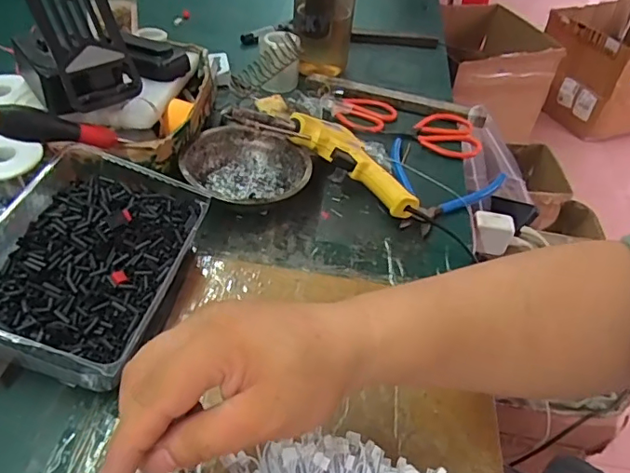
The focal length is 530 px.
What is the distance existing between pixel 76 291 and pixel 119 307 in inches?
1.48

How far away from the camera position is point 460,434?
384 mm

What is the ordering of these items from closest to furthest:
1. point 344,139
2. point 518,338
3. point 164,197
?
point 518,338
point 164,197
point 344,139

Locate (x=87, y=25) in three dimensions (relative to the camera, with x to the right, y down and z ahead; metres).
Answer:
(-0.196, -0.182, 0.453)

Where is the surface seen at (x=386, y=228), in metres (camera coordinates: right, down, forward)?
(0.071, -0.008, 0.529)

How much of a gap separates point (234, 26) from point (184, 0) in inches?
4.49

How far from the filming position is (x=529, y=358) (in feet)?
1.06

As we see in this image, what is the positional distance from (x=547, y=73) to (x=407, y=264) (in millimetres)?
1454

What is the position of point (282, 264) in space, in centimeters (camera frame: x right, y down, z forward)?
(-3.0, 2.6, 48.6)

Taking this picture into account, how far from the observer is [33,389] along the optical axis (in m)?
0.38

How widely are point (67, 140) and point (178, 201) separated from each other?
0.10m

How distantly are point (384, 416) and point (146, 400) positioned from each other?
207 millimetres

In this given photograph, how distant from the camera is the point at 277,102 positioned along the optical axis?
64.1 cm

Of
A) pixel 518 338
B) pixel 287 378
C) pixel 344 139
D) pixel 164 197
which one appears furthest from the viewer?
pixel 344 139

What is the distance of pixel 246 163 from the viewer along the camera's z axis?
22.61 inches

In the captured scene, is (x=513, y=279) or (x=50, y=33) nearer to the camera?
(x=513, y=279)

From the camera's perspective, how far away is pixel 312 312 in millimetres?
278

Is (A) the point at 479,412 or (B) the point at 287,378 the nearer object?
(B) the point at 287,378

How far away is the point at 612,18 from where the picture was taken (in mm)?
2037

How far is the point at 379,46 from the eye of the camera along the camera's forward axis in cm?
82.1

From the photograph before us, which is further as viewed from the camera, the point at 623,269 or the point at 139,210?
the point at 139,210

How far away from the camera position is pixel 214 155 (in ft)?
1.82

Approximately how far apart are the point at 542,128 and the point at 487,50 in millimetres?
357
